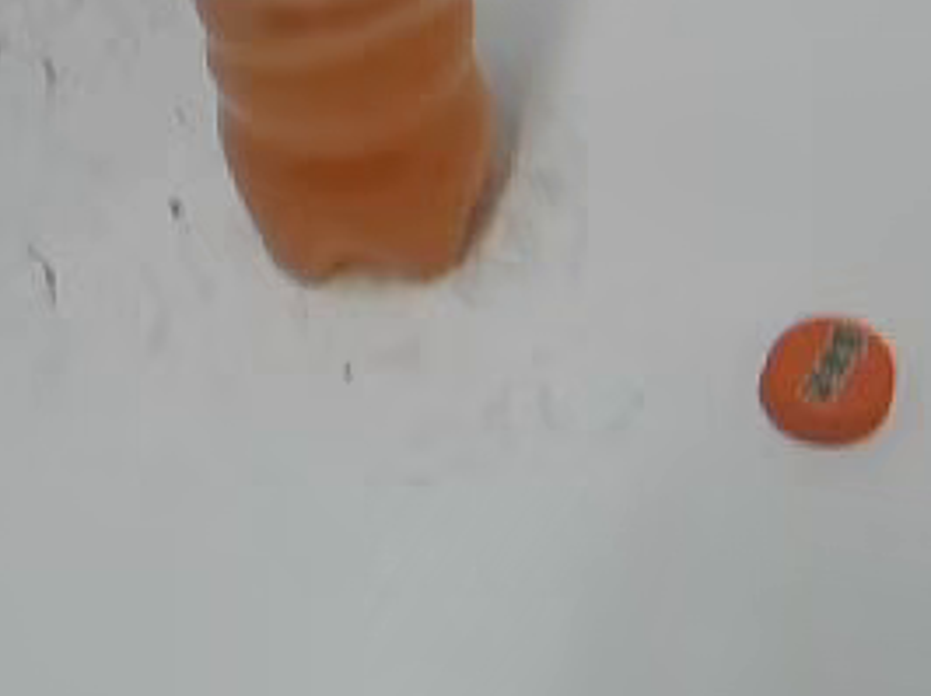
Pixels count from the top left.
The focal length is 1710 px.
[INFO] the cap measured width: 1.2 in
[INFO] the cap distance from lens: 14.5 in
